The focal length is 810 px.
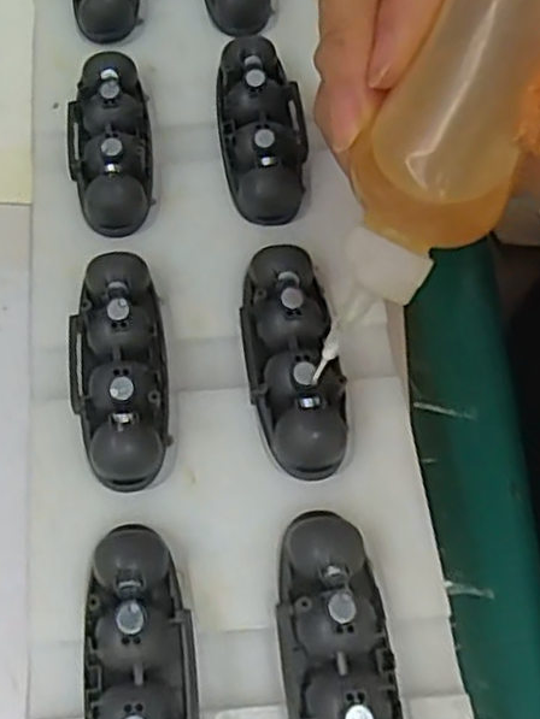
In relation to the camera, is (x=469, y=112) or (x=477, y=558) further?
(x=477, y=558)

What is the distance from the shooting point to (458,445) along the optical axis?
24.6cm

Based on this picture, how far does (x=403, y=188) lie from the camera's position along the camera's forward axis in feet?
0.566

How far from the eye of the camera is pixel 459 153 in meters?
0.170

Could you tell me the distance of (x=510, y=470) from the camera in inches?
9.74

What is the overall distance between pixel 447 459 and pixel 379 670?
6.6cm

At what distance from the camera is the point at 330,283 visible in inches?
9.34

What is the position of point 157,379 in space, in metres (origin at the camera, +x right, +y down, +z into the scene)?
(-0.030, 0.005, 0.213)

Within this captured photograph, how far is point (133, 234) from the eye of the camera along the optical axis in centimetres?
23.4

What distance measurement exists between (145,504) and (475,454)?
9.6 cm

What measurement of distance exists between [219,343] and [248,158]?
2.23 inches

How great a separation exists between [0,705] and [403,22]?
0.189m

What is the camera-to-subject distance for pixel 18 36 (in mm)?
277

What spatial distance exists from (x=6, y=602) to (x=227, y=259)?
0.110 metres

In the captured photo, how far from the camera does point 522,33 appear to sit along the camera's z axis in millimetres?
167

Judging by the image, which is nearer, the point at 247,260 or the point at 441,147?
the point at 441,147

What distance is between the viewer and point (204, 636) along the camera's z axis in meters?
0.203

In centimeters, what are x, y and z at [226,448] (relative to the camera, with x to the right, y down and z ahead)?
(-1.2, 2.2, 21.8)

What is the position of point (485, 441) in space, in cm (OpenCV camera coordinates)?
(5.9, 2.1, 24.8)

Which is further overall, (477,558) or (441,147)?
(477,558)

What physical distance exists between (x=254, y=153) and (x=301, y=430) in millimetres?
83
